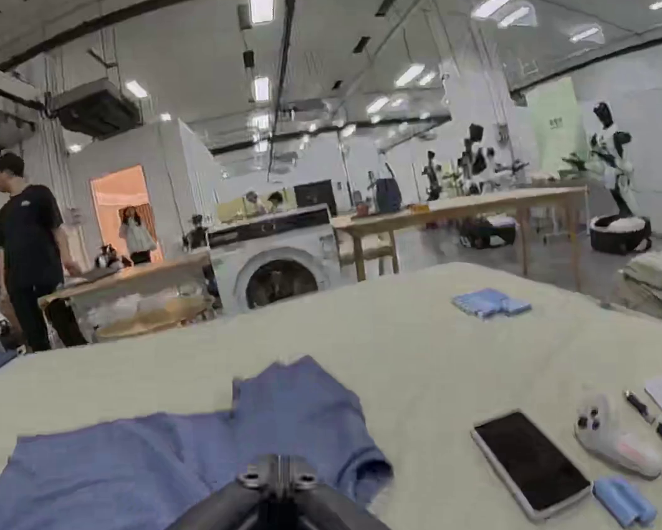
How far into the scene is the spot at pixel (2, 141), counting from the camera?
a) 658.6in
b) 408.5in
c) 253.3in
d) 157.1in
d)
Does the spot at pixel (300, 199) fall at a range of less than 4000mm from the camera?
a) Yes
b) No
b)
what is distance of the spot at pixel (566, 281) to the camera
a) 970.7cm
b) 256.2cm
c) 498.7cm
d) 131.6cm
b)
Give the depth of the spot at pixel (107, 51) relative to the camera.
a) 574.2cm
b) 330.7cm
a)
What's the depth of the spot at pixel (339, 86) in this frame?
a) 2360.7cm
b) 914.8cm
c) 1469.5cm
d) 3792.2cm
b)
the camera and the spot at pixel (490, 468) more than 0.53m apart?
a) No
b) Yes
a)
